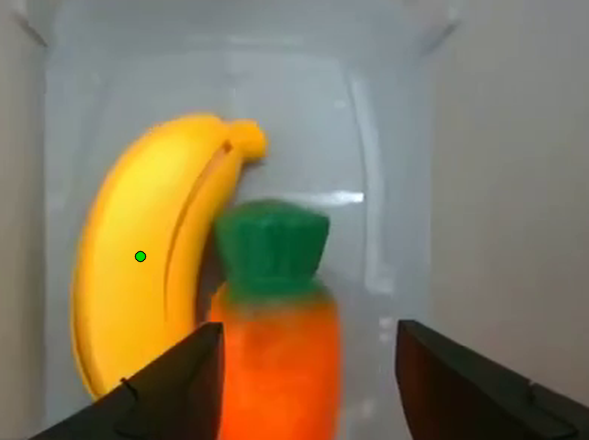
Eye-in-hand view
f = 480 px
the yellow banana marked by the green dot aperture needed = 1.2 inches
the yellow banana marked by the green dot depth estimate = 4.8 inches
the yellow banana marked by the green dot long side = 3.2 inches
